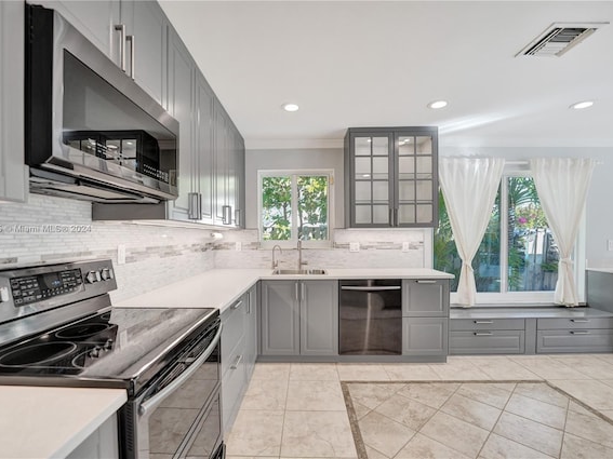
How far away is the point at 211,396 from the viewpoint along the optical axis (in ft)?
4.78

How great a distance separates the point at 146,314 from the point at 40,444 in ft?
2.96

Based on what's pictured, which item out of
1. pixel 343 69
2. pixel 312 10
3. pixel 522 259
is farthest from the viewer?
pixel 522 259

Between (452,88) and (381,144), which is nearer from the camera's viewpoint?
(452,88)

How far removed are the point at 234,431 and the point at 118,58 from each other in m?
2.13

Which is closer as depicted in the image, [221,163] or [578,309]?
[221,163]

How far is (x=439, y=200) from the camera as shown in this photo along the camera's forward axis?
12.2 feet

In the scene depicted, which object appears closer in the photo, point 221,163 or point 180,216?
point 180,216

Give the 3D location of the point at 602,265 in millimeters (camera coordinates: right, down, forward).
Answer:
(3515, 425, 3710)

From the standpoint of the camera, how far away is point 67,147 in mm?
803

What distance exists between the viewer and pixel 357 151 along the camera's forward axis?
3.29 meters

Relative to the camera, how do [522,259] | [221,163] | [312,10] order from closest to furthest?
[312,10]
[221,163]
[522,259]

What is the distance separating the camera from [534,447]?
1.86 m

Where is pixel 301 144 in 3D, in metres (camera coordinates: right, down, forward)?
(-0.07, -1.01, 3.59)

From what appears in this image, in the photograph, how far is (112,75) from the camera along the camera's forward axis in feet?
3.28

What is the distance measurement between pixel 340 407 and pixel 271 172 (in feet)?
8.36

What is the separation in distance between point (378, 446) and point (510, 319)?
7.32ft

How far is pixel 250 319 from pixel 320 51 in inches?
81.9

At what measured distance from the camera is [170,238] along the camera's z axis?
2.38 metres

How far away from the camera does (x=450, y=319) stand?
318 centimetres

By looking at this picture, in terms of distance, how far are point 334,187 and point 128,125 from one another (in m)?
2.69

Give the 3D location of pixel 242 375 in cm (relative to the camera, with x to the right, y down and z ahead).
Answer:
(-48, 109, 225)

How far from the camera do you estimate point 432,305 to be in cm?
303
